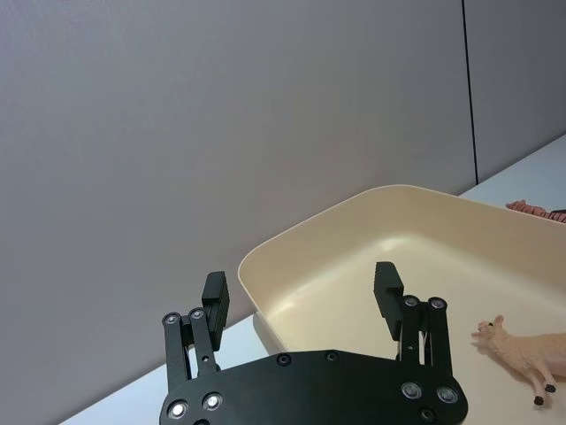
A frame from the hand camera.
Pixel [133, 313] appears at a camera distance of 35.3 centimeters.
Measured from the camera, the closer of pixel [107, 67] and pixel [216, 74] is pixel [107, 67].
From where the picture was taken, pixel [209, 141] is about 34.4 centimeters away.
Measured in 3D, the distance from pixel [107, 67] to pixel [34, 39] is 5.0 centimeters.
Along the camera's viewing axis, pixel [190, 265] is 37.0 centimeters out.
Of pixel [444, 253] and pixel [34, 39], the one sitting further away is pixel [444, 253].
